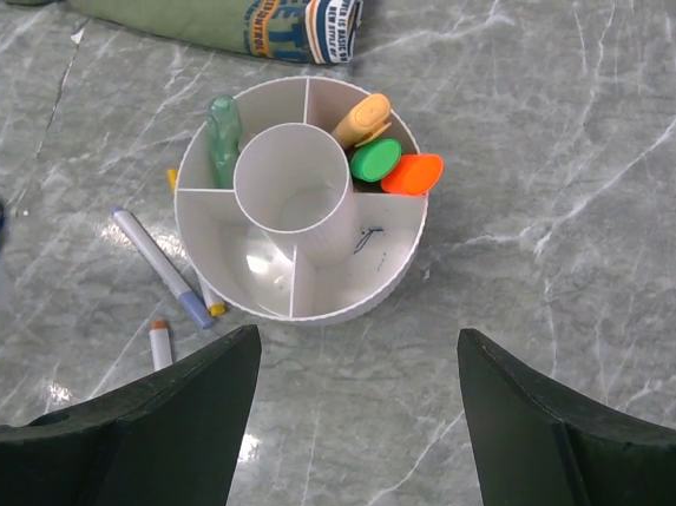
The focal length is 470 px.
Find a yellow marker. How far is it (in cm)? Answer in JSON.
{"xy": [365, 123], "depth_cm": 23.1}
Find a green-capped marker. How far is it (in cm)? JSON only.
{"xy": [378, 158], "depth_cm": 24.1}
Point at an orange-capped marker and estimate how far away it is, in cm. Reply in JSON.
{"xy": [417, 173], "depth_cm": 24.2}
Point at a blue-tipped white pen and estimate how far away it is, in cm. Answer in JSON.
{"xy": [123, 217], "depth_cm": 36.0}
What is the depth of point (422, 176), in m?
0.242
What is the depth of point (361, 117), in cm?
23.0
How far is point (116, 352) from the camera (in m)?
0.355
